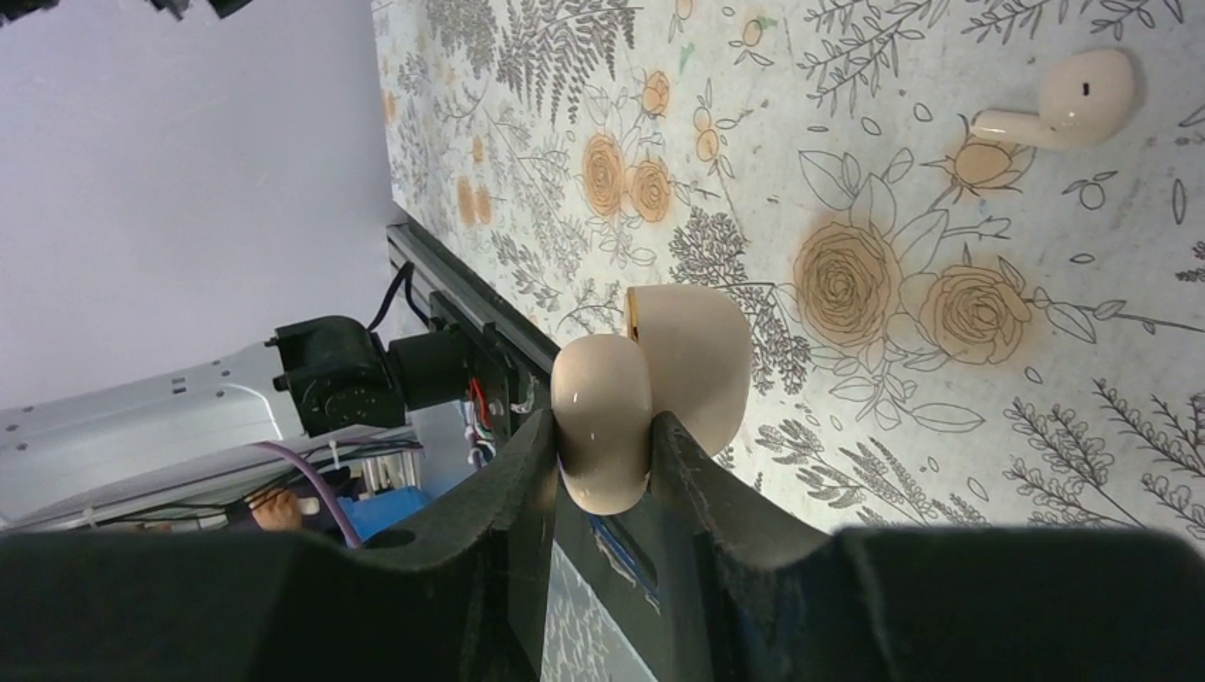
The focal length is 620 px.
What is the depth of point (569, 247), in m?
0.345
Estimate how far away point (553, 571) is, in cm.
47.7
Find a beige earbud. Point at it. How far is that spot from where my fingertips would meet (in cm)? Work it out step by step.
Where the fingertips would meet: at (605, 423), depth ~ 14.9 cm
Beige earbud: at (1086, 100), depth ~ 11.9 cm
Forward = object depth - fingertip depth = 11.9 - 14.9 = -3.0 cm
Right of the fingertips ~ 9.5 cm
Down from the fingertips ~ -6.7 cm
Straight-line distance = sqrt(forward**2 + right**2 + down**2) = sqrt((-3.0)**2 + 9.5**2 + (-6.7)**2) = 12.0 cm
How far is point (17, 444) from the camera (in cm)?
37.4
